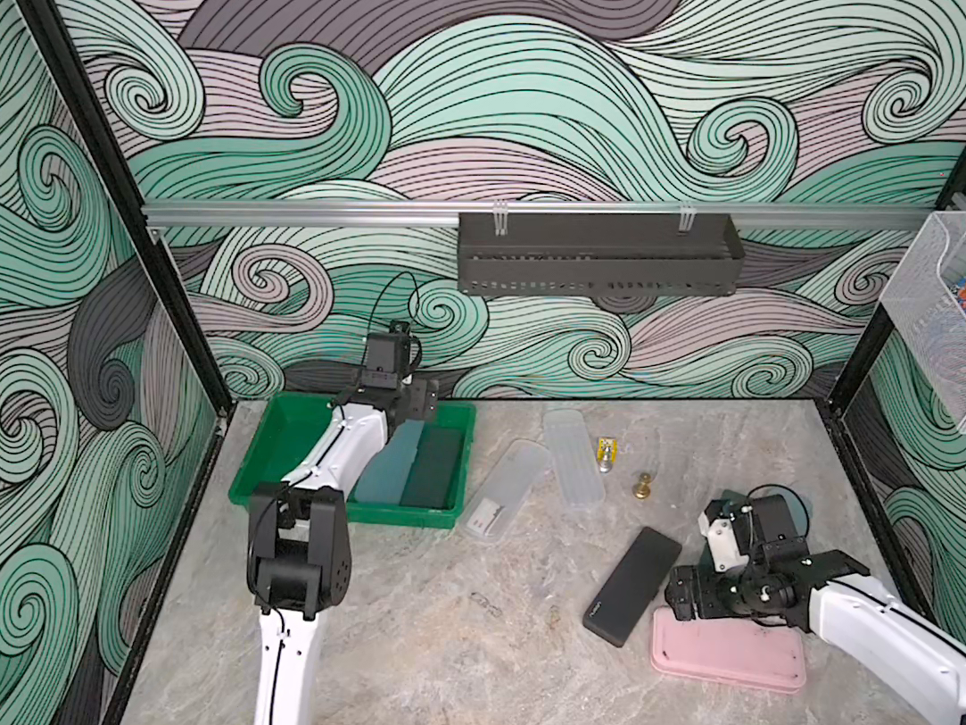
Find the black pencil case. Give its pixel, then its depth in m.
(625, 598), 0.956 m
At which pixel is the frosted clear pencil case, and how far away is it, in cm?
(513, 478), 111.9 cm
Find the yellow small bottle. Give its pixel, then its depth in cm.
(606, 449), 110.1 cm
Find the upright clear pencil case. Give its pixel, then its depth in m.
(582, 482), 1.107 m
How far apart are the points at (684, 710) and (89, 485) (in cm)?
85.9
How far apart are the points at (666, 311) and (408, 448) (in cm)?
50.8
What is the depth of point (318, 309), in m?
1.130
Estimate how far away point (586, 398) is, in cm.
127.2
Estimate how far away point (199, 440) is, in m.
1.198
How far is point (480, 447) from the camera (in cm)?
116.5
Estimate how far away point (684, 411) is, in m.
1.237
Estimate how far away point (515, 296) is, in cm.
111.7
